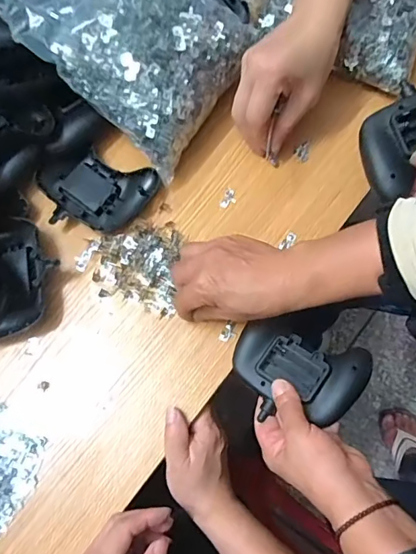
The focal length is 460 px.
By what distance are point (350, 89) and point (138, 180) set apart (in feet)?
0.84

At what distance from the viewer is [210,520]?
0.41 metres

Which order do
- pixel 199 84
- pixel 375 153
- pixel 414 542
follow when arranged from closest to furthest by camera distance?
1. pixel 414 542
2. pixel 375 153
3. pixel 199 84

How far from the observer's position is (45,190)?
0.50m

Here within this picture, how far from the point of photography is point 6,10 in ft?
1.50

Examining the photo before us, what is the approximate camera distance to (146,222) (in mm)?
497

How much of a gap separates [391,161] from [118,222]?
10.79 inches

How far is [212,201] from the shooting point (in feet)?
1.64

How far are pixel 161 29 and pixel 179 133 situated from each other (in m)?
0.09

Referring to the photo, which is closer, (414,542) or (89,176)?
(414,542)

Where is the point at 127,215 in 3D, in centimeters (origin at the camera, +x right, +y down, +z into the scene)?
(-8.4, -6.3, 49.9)

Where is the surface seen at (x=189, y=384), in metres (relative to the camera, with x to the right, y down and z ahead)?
(-0.017, 0.107, 0.449)

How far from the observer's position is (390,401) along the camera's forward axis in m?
1.15

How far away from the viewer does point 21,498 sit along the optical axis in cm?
43.1

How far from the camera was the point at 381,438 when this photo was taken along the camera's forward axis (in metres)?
1.13

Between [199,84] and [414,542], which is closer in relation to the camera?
[414,542]

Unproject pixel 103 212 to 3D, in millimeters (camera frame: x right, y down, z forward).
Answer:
(-108, -66, 498)

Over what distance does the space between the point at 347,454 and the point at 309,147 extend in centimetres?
32.2

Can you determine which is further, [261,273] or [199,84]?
[199,84]

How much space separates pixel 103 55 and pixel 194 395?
13.12 inches

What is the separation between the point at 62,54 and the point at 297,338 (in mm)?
361

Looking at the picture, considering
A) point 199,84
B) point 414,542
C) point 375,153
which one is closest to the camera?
point 414,542

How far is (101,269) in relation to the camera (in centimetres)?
48.7
